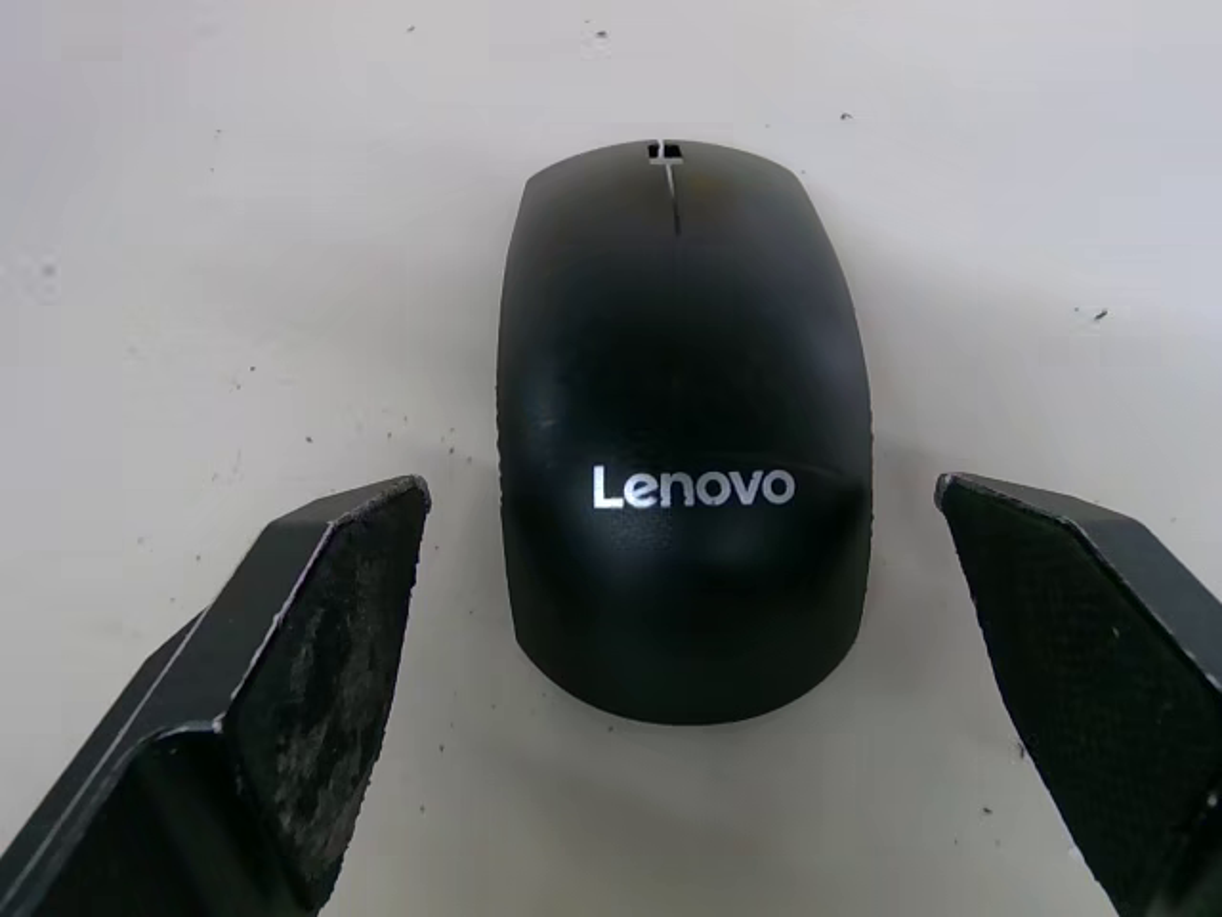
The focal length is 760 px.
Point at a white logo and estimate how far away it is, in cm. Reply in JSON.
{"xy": [646, 491], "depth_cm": 9.6}
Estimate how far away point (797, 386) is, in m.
0.103
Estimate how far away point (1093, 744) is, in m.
0.070
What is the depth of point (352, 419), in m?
0.127
